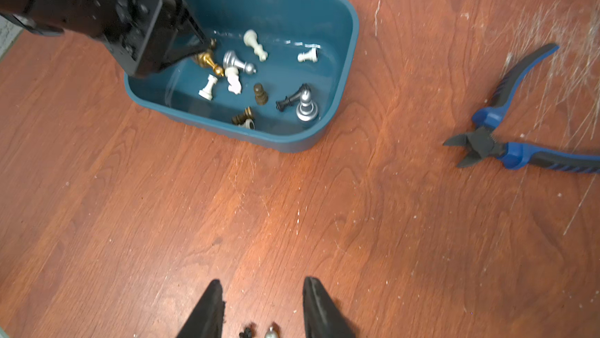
sideways offset of the teal storage box seen at x=348, y=63 from fingertips - 7.0 cm to the right
the teal storage box seen at x=348, y=63 forward offset from the jaw tips along the gripper's pointing direction - 16.2 cm
